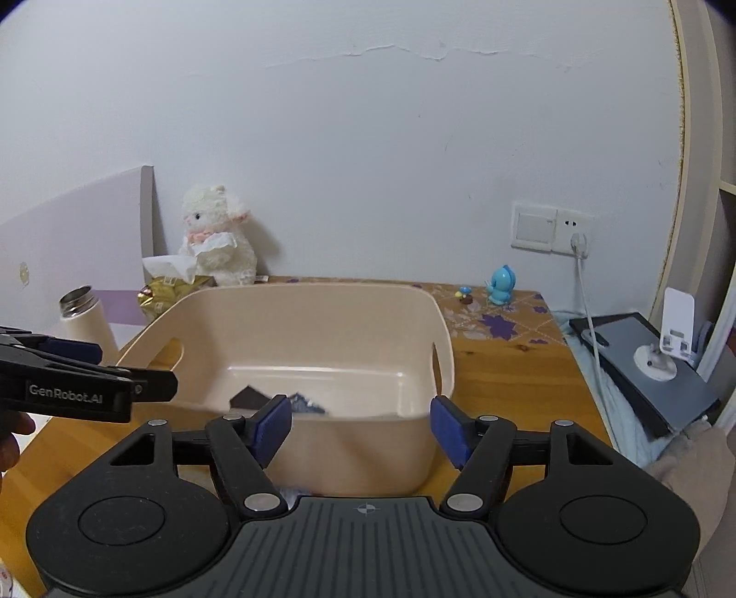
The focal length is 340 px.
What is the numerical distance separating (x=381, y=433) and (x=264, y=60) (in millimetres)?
666

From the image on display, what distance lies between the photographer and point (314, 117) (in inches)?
21.39

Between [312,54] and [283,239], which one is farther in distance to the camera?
[283,239]

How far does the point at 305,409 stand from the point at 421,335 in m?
0.147

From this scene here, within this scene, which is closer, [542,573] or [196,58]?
[542,573]

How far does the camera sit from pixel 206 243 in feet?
1.861

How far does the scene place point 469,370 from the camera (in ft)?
1.418

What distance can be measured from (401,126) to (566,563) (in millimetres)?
628

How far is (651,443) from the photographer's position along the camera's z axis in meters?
0.378

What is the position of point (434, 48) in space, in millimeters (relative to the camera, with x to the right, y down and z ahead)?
(119, -478, 445)

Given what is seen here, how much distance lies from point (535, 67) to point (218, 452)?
2.244ft

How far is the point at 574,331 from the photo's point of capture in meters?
0.585

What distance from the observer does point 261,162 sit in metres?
0.600

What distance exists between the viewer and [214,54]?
0.485 meters

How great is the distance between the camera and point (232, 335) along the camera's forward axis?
1.369ft

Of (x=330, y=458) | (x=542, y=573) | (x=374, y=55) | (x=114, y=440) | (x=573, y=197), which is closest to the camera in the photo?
(x=542, y=573)

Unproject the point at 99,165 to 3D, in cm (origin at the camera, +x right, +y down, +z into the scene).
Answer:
(-70.8, -42.2, 63.6)

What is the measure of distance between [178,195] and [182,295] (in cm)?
30.2

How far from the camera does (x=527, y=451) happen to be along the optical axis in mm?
83

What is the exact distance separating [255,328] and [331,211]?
1.054 ft

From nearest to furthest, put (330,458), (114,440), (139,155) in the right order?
(330,458) → (114,440) → (139,155)

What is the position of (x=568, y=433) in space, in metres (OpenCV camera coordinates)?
(0.056, 0.030, 0.080)
